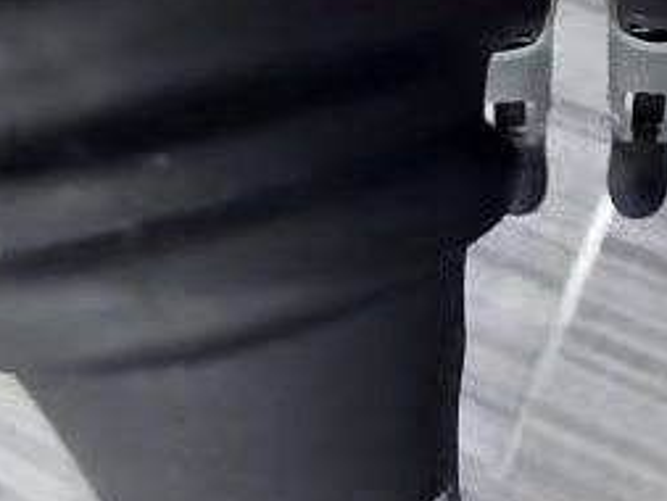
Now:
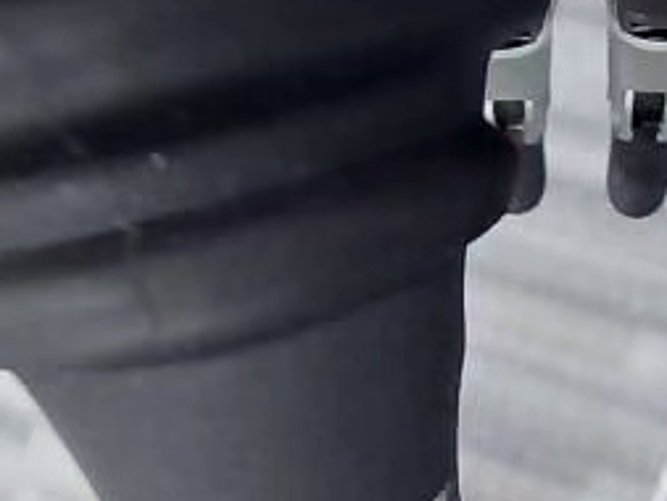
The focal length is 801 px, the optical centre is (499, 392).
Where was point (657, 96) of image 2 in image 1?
on the gripper
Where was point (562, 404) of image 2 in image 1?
hidden
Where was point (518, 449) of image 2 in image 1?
hidden
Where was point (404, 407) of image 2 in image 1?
on the gripper
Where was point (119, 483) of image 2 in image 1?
on the gripper
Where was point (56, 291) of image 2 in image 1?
on the gripper
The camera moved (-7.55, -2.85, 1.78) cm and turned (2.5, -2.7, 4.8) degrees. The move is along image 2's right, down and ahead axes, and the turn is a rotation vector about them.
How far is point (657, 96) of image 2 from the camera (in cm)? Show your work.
In image 1: it moves with the camera, so can't triangulate
Depth ≈ 15.9 cm
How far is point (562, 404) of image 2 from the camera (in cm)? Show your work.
In image 1: hidden, so can't triangulate
Depth ≈ 62.4 cm
